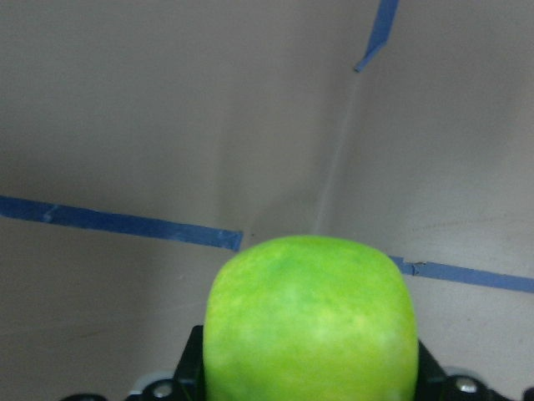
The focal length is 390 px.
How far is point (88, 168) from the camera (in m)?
0.184
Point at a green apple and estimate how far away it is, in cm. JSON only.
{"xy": [310, 322], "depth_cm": 12.5}
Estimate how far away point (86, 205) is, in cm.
18.8
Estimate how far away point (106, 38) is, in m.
0.173
